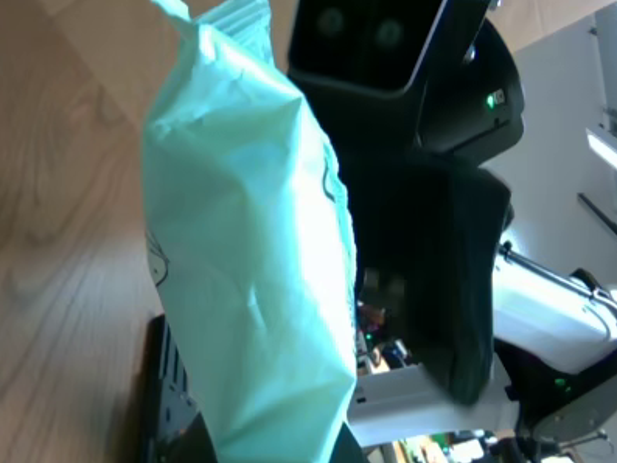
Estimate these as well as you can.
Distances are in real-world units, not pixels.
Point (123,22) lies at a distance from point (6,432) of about 0.609 m.
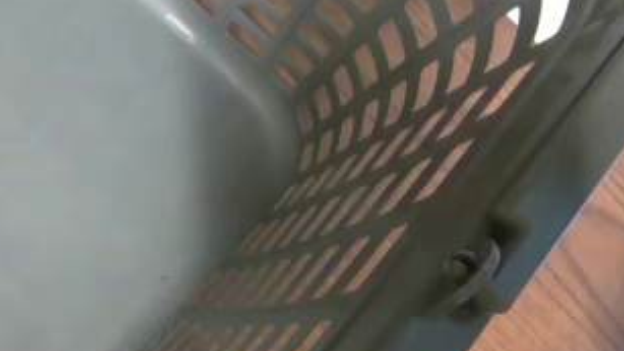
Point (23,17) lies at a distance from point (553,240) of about 0.336 m.
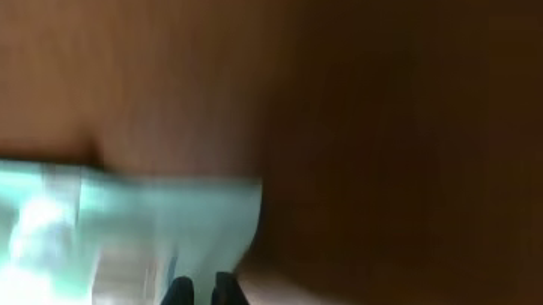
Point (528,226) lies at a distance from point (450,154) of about 0.020 m.
